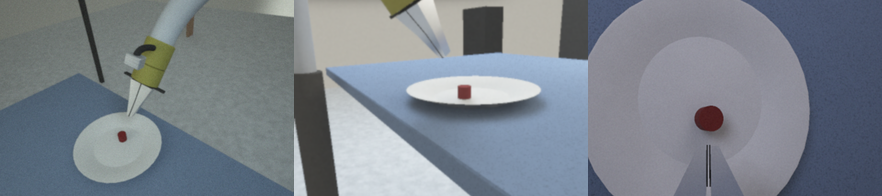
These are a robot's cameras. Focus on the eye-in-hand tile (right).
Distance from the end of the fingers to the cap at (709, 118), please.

approximately 0.064 m

